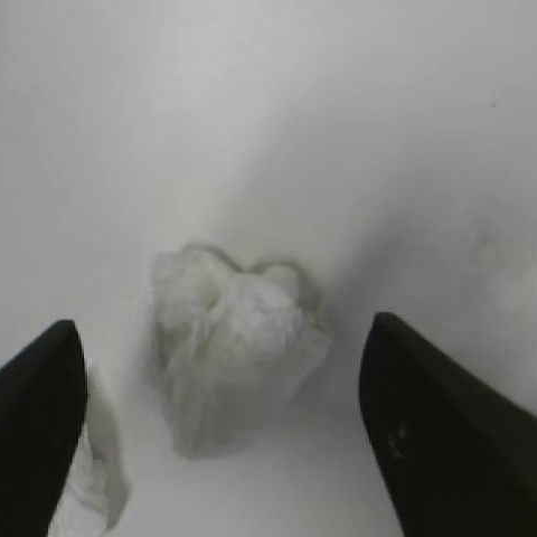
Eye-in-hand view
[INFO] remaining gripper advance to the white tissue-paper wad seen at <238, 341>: 25 millimetres
